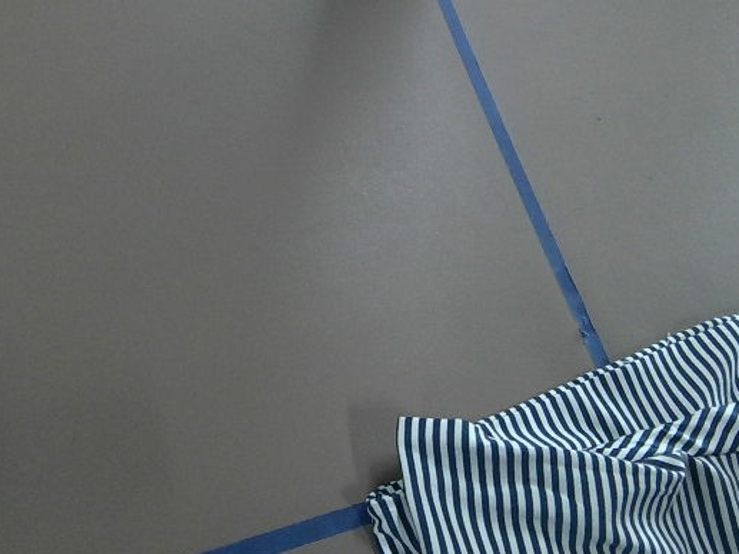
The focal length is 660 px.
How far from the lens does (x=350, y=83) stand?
0.395 m

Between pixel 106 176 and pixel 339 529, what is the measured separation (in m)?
0.208

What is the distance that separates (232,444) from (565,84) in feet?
1.008

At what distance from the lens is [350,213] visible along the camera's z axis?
1.188 ft

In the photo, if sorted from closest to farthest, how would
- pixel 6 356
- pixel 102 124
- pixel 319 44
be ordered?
pixel 6 356 < pixel 102 124 < pixel 319 44

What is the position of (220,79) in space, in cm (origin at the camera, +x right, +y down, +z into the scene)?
(-8.5, -11.3, 37.7)

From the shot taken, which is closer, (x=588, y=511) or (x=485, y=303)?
(x=588, y=511)

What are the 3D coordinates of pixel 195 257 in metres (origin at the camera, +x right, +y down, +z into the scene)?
(-0.087, -0.010, 0.333)

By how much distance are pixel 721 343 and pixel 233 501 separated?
27.1 cm

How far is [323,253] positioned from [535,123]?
167mm

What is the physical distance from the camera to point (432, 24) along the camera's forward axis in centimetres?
42.8

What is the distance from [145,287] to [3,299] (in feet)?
0.203

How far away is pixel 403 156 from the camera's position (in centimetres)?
38.4

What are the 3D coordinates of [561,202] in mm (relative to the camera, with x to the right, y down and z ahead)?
(115, -45, 397)

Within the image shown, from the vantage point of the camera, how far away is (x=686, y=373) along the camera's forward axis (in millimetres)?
359

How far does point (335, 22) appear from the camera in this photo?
1.348 feet

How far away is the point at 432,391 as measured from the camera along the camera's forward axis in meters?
0.335

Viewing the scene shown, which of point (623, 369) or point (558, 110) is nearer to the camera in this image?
point (623, 369)

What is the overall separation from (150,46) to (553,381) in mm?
290

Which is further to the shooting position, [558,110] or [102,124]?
[558,110]

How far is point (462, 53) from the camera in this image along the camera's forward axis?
42.4 centimetres

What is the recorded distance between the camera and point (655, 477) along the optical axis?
324mm

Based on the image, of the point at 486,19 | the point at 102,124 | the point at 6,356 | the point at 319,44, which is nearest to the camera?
the point at 6,356
